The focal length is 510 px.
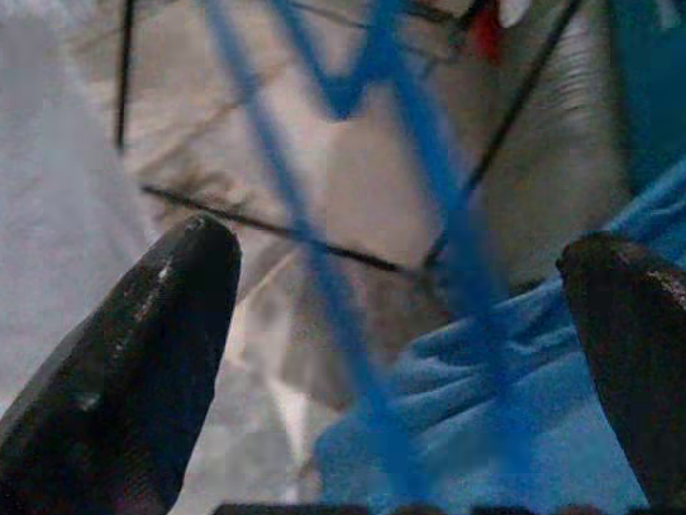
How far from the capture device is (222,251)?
91mm

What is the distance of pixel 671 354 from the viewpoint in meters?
0.070

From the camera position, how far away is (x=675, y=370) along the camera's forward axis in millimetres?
69

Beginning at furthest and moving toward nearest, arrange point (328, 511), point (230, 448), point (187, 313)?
1. point (230, 448)
2. point (187, 313)
3. point (328, 511)

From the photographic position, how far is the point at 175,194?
3.262 ft

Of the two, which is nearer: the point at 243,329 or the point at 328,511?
the point at 328,511

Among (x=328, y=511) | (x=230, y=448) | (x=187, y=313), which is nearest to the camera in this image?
(x=328, y=511)

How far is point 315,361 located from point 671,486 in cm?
77.8

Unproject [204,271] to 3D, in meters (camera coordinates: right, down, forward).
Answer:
(-0.022, 0.002, 0.083)

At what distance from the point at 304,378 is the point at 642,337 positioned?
0.771 metres

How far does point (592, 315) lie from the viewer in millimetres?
91

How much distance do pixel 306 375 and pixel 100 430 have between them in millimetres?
782

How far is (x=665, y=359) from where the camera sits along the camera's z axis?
0.071 meters

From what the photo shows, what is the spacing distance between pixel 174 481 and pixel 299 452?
28.98 inches

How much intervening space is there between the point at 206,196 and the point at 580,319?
3.185 feet

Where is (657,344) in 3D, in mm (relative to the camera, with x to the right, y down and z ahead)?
(46, 13, 73)

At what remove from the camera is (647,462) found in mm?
79

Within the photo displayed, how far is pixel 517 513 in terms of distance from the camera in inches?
2.24

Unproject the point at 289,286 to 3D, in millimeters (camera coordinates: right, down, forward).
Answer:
(-91, 49, 880)

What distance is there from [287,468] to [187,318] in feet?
2.388

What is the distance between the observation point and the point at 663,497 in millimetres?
74

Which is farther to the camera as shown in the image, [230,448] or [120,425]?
[230,448]
